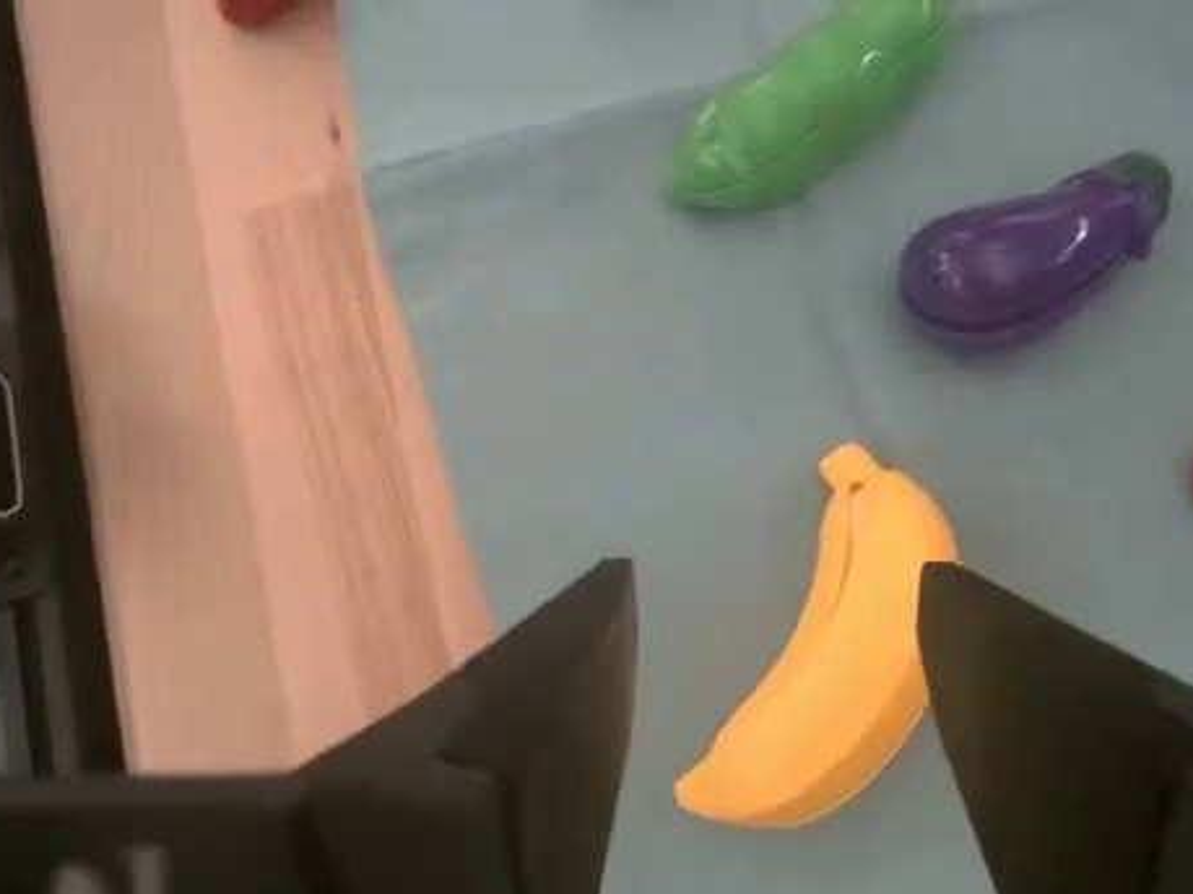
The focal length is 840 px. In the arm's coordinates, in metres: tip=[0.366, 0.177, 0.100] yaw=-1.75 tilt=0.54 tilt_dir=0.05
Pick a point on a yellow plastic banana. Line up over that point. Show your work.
Yellow plastic banana: pixel (814, 682)
Spot straight below the gripper: (808, 608)
Offset right in the image ~ 0.001 m
Offset up in the image ~ -0.016 m
Image right, in the arm's axes = (cos(yaw), sin(yaw)) = (cos(-1.75), sin(-1.75)) = (-0.178, -0.984)
Image up, in the arm's axes = (-sin(yaw), cos(yaw)) = (0.984, -0.178)
Move = offset right * image right + offset up * image up = 0.001 * (-0.178, -0.984) + (-0.016) * (0.984, -0.178) = (-0.016, 0.002) m
Goal = tip + move = (0.366, 0.177) + (-0.016, 0.002) = (0.350, 0.179) m
Distance to move = sqrt((-0.016)**2 + 0.002**2) = 0.016 m
Lined up to begin with (within 0.02 m)? 0.016 < 0.02, so yes
